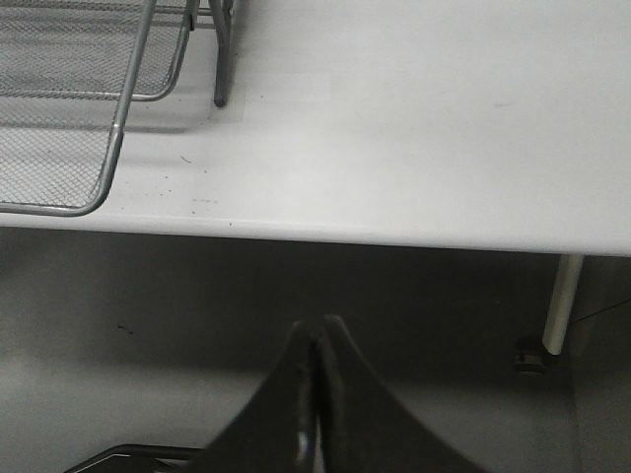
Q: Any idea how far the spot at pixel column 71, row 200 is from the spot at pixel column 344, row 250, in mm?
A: 565 millimetres
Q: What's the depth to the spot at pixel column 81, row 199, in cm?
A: 40 centimetres
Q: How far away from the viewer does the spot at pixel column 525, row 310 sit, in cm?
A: 105 centimetres
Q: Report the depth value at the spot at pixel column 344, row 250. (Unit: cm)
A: 90 centimetres
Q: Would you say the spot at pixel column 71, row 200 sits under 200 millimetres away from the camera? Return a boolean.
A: false
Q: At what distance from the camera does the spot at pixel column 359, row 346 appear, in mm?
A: 1045 millimetres
